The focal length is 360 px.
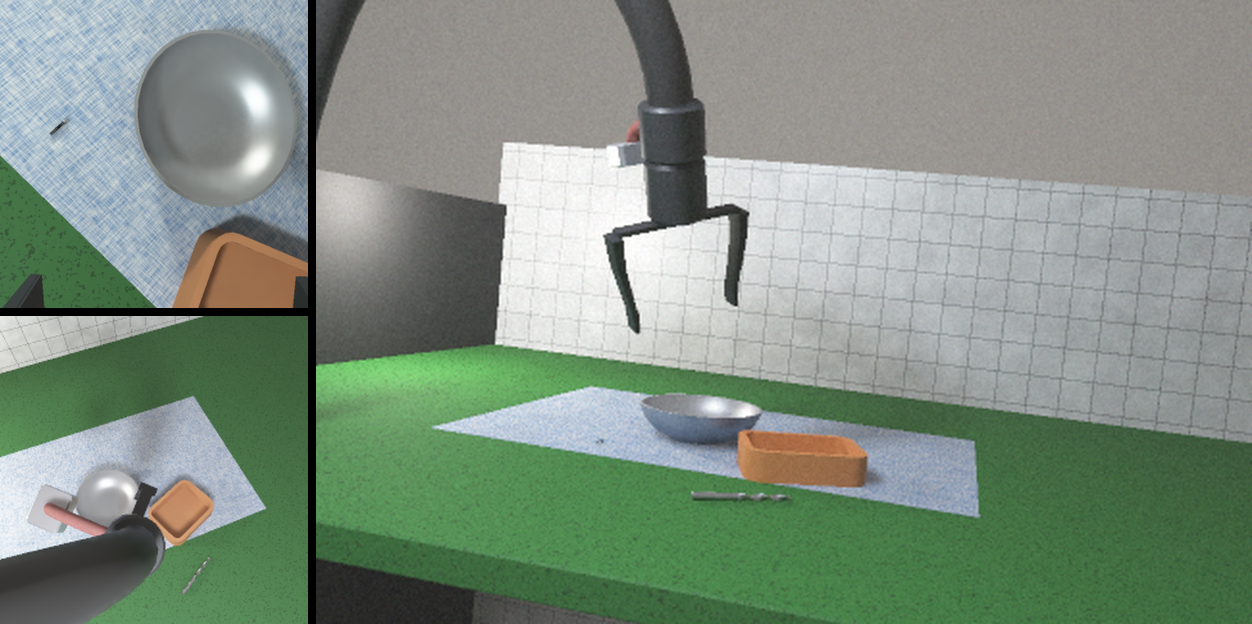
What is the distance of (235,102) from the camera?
0.348m

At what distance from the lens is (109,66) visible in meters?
0.322

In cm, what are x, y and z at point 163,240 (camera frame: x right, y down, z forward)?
(0.8, 7.8, 32.2)

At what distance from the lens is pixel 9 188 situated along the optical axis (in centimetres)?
29.3

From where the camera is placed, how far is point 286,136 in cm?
32.6

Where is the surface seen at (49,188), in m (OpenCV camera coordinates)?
(-0.086, 0.028, 0.300)

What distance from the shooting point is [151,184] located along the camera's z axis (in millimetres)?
324

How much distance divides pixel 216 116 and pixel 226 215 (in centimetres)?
9.5

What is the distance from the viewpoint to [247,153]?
0.341 metres

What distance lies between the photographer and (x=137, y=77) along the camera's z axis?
328 millimetres

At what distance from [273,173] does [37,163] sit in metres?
0.203

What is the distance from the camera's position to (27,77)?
302 mm

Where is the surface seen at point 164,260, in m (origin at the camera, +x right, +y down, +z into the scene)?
(0.010, 0.095, 0.322)

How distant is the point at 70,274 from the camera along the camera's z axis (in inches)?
11.81
